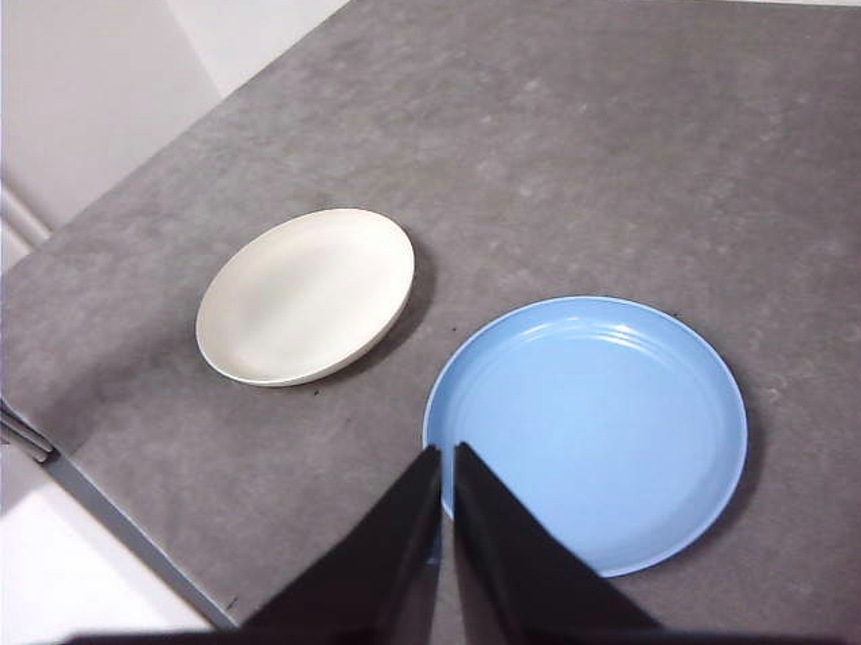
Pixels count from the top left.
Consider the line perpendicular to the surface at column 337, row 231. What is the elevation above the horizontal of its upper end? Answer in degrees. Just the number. 59
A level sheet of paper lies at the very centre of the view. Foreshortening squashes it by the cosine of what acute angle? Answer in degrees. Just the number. 42
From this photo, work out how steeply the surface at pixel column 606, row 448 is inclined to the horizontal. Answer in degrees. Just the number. 2
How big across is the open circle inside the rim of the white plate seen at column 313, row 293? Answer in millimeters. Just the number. 188
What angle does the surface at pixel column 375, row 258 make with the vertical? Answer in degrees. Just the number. 65
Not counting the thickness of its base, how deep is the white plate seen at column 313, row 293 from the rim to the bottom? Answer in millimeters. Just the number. 23
